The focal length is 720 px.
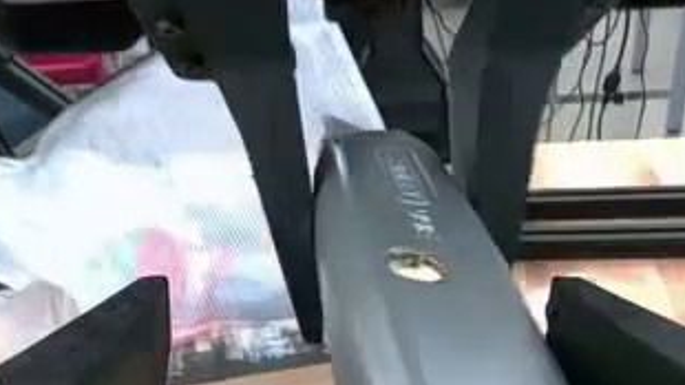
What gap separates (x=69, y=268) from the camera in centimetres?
48.7

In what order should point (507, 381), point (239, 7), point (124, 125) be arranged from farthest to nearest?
point (124, 125), point (239, 7), point (507, 381)

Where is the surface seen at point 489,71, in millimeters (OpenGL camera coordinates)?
(29, 24, -143)

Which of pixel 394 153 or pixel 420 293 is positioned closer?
pixel 420 293

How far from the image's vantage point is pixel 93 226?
50.4 centimetres

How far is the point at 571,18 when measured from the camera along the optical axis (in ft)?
0.468

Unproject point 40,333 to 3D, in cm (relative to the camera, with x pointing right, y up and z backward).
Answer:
(-21.8, -10.1, -50.5)

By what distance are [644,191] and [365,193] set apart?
1.796 feet

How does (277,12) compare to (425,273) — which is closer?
(425,273)

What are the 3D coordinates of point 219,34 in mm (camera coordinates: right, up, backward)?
(-24, 31, -138)

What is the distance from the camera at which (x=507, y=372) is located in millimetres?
89

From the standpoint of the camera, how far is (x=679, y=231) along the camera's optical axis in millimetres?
575

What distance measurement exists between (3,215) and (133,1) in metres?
0.404

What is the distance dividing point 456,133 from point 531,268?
17.48 inches

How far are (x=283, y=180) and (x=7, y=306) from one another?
1.428 feet

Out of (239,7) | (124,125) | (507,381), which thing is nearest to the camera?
(507,381)

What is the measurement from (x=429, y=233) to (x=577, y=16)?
0.058 m

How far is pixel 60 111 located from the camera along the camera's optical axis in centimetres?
54.9

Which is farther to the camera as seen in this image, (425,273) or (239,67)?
(239,67)

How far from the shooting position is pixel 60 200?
50.7 cm

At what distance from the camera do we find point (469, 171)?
0.146 metres

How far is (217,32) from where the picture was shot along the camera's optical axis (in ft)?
0.451

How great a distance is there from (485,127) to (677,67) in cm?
243.9
